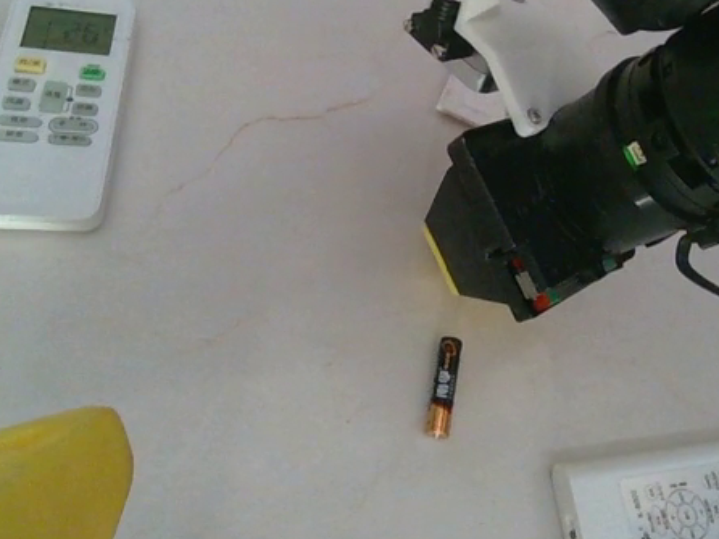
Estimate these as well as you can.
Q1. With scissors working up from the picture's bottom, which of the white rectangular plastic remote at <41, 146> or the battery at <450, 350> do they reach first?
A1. the battery

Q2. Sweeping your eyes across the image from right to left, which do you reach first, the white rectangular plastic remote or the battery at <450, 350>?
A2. the battery

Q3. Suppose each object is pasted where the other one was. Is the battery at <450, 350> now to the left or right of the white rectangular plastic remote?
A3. left

